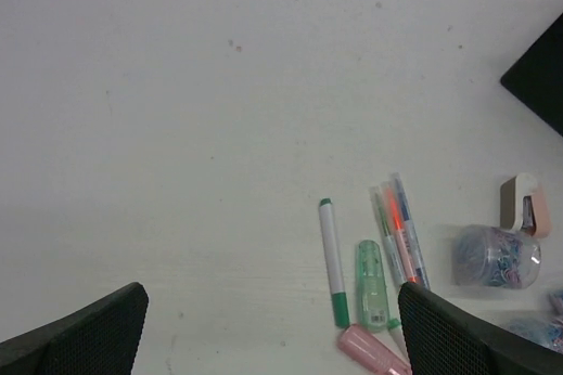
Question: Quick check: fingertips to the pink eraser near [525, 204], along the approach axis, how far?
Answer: around 23.1 centimeters

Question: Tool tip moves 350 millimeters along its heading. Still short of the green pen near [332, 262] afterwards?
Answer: nope

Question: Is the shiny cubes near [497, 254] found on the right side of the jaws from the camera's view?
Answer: yep

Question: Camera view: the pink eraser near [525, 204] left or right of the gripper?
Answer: right

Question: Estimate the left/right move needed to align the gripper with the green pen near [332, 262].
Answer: right 4.8 centimeters

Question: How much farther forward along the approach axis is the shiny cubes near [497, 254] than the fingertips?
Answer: around 16.0 centimeters

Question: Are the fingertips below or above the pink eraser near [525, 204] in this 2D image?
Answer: below

